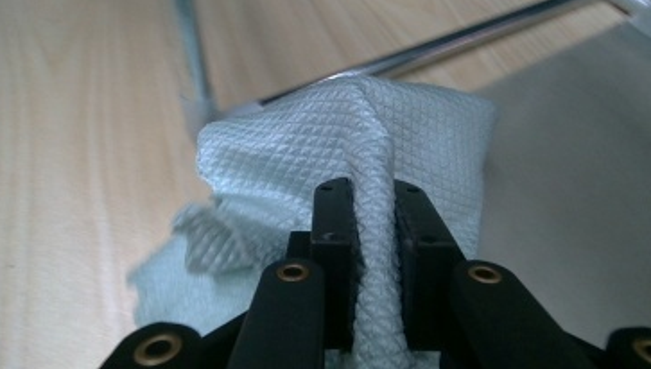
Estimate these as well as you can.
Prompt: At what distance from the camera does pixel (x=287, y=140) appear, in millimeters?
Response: 98mm

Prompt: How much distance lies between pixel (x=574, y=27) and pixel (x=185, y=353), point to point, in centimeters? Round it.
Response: 25cm

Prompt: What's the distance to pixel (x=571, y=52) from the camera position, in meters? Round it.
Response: 0.20m

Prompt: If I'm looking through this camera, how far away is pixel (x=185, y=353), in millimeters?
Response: 54mm

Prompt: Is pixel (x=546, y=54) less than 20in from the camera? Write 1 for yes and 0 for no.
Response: 1

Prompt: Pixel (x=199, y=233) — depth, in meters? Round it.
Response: 0.10m

